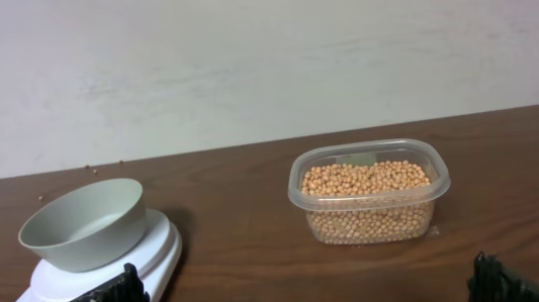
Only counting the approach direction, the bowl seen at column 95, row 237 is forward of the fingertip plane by 0.178 m.
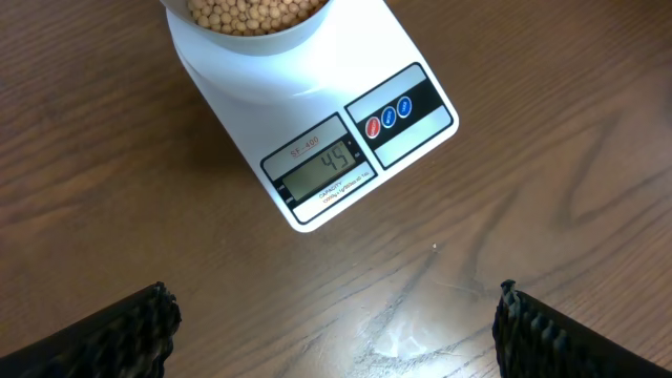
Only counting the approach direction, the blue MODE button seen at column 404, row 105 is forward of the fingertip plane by 0.186 m.
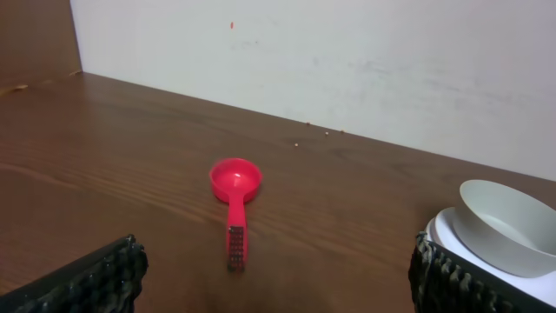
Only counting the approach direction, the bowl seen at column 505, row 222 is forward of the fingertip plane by 0.209 m.
